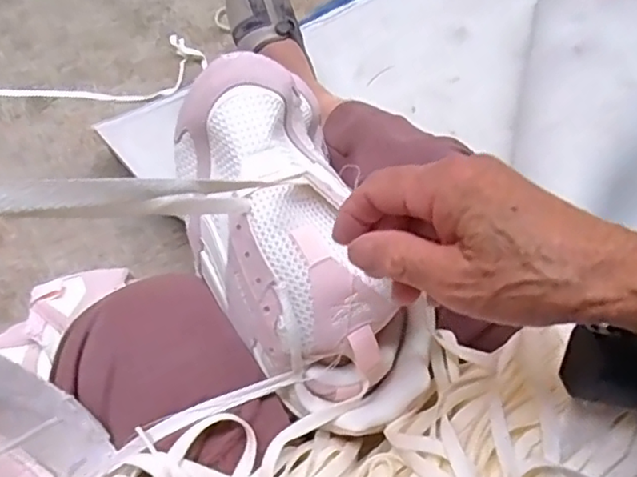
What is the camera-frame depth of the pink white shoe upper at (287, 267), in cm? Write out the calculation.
Edges: (198, 76), (384, 426)
Physical span across the line of sight ≈ 25.2 cm
Span in the image = √((384 − 198)² + (426 − 76)²) = 396 px
Focal length ≈ 620 px
Depth = focal length × physical span / span in the image = 620 × 25.2 / 396 = 39.5 cm
